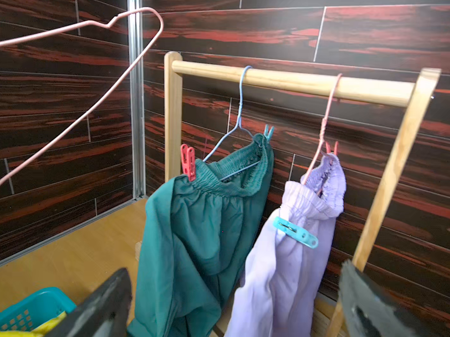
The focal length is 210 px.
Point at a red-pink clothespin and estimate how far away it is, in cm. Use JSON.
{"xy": [187, 152], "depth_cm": 33.0}
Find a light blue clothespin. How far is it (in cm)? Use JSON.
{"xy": [295, 231], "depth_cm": 23.8}
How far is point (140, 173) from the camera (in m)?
1.009
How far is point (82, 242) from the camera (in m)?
0.722
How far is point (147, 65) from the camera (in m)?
0.849
